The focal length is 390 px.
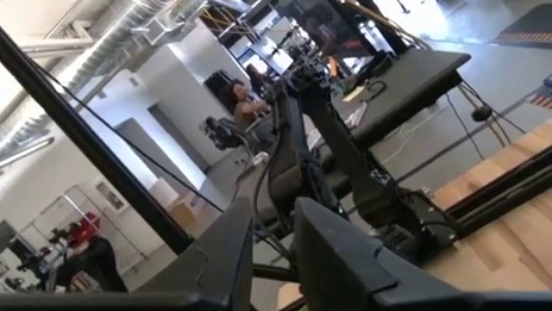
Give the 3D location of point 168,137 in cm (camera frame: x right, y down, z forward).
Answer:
(-163.0, -27.0, 566.0)

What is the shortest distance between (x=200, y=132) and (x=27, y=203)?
8.485ft

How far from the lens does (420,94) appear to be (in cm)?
104.7

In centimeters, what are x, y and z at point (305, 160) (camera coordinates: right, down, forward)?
(3.8, 0.6, 53.4)

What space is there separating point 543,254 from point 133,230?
5.558 m

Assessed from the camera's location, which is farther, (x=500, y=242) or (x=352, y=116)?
(x=352, y=116)

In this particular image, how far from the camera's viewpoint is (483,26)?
4.453 meters

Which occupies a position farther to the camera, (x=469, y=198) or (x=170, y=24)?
(x=170, y=24)

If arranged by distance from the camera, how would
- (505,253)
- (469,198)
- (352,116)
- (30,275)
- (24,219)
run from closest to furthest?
(505,253) < (469,198) < (352,116) < (30,275) < (24,219)

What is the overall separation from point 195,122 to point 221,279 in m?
5.754

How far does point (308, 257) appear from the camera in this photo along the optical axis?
0.292 ft

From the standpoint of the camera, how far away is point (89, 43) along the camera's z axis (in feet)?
13.794

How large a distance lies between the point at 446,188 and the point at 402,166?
230.1 cm

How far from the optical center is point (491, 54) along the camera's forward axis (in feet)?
12.106

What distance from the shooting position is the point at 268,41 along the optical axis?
17.055ft

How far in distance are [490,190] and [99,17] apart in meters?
4.695

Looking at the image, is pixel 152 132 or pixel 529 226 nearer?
pixel 529 226

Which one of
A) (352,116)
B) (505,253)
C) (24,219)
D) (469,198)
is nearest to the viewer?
(505,253)

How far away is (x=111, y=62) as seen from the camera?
189.92 inches

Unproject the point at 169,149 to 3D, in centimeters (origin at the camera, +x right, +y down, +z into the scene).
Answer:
(-159.6, -9.0, 560.9)

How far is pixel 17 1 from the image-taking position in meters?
3.040

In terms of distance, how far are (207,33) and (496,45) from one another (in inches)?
139.01

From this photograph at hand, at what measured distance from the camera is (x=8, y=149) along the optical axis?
4861 mm
